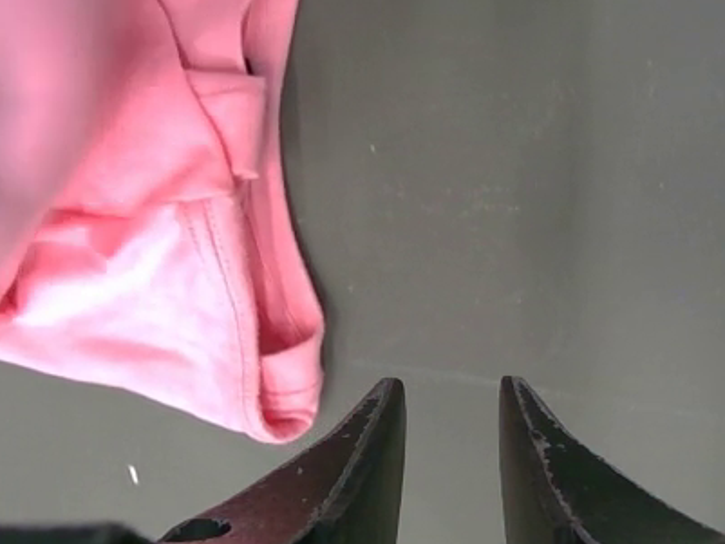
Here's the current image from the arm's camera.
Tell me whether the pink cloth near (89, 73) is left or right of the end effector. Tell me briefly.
Left for the pink cloth.

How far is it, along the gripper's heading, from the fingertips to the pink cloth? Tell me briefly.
3.7 inches from the fingertips.

